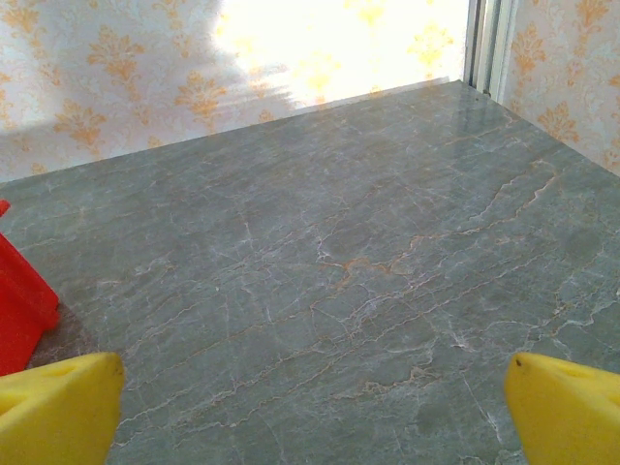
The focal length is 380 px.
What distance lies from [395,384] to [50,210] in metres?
0.357

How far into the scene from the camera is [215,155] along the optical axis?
400mm

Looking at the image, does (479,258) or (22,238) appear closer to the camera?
(479,258)

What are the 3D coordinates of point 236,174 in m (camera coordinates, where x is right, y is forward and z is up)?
(-0.073, 0.360, 0.052)

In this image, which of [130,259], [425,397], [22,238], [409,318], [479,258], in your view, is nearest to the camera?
[425,397]

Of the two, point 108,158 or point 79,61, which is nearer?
point 79,61

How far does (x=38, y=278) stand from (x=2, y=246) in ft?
0.110

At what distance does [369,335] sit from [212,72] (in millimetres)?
363

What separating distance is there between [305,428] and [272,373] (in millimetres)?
34

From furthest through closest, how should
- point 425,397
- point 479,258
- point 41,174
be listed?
point 41,174, point 479,258, point 425,397

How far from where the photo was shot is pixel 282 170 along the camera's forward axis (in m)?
0.352

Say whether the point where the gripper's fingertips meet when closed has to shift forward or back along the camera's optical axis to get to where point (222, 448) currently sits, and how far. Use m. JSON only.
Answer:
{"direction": "forward", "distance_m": 0.075}

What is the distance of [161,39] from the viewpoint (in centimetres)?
40.5

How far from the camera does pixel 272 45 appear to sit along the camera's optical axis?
1.410 ft

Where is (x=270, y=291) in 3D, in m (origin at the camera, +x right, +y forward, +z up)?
(-0.027, 0.238, -0.039)

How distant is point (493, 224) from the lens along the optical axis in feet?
0.834

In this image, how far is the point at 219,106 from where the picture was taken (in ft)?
1.500

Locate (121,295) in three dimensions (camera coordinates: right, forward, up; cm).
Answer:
(-13.0, 25.5, -4.5)

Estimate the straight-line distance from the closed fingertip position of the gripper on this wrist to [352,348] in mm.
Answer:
110

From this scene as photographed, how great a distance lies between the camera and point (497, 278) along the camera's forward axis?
219mm

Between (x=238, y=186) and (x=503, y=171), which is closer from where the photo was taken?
(x=503, y=171)

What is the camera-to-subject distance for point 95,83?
1.371ft

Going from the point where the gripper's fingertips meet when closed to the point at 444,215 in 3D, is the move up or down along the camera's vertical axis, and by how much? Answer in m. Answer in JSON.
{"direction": "up", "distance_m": 0.045}

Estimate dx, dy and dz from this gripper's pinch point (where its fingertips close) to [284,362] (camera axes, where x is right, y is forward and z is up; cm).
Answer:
(-1.6, 10.4, -3.4)

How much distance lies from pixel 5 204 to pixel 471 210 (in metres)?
0.296

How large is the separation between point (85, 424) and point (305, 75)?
44.2 centimetres

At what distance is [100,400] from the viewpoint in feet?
0.276
